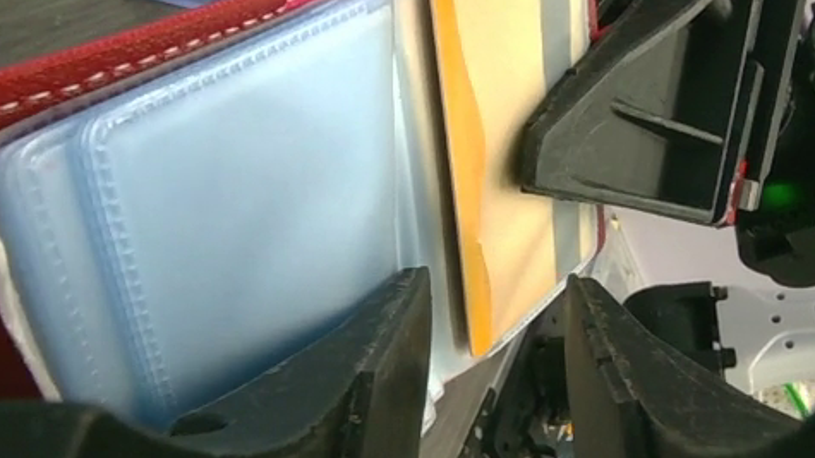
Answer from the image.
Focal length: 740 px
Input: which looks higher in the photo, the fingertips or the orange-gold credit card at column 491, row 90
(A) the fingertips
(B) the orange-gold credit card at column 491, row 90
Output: (B)
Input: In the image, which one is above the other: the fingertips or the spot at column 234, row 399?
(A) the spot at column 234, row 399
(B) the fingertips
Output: (B)
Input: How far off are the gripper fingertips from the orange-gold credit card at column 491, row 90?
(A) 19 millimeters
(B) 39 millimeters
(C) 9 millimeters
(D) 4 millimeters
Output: (B)
